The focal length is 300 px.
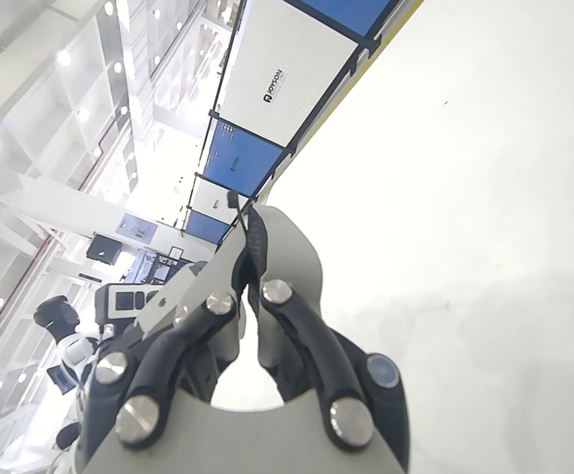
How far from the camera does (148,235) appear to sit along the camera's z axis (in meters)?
4.417

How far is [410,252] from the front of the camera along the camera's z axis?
0.225 metres

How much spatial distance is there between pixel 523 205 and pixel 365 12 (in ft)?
7.660

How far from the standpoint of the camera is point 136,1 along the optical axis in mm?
4519

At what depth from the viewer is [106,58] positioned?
180.48 inches

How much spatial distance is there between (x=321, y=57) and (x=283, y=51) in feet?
0.993

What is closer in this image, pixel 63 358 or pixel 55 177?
pixel 63 358

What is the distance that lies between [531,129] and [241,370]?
449mm

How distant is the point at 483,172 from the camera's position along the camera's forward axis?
19.5cm

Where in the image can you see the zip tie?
(235, 205)

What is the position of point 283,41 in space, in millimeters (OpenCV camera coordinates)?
(-29, -1520, 2148)

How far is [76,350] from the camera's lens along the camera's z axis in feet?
4.262

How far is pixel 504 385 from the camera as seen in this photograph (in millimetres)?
140

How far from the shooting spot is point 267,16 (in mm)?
2026

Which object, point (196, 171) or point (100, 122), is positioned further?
point (100, 122)

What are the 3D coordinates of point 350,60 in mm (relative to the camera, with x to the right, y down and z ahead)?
(482, -1349, 2182)

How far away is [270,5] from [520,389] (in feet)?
8.302

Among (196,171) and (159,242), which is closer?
(196,171)
